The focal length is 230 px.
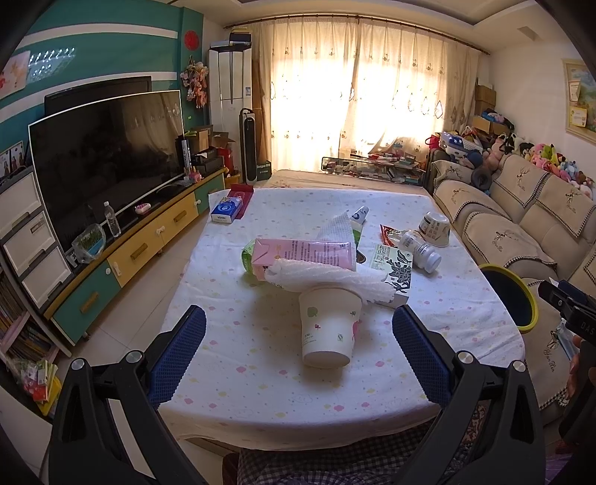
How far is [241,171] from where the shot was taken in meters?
2.543

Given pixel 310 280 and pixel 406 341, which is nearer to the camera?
pixel 406 341

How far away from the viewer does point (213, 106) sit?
213.0 centimetres

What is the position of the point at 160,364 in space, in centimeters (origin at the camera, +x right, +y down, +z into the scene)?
(-4.7, 4.1, 6.2)

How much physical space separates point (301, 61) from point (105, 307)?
318.9 centimetres

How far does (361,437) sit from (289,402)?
0.315 feet

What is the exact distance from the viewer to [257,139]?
259.8 centimetres

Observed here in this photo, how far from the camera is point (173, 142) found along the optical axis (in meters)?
1.715

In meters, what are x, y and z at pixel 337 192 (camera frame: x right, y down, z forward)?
(0.119, -0.154, 0.641)

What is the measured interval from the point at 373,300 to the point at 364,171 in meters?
2.546

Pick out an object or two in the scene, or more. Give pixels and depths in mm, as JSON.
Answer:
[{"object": "paper cup", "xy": [330, 328], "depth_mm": 230}, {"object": "crumpled white wrap", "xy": [320, 276], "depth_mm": 246}]

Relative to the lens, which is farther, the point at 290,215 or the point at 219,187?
the point at 219,187

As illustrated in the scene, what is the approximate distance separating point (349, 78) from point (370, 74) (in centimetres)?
27.6

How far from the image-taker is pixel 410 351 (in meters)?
0.082

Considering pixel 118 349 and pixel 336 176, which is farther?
pixel 336 176

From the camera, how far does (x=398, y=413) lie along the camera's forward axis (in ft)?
0.609

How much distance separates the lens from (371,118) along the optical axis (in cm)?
244.0

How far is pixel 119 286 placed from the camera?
110.4 centimetres
